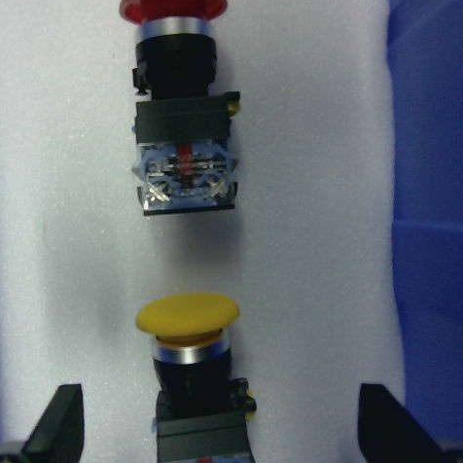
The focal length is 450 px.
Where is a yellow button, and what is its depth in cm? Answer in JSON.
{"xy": [186, 314], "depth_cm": 16.6}
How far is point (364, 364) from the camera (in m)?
0.19
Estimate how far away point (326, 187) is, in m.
0.19
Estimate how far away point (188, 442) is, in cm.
16.1
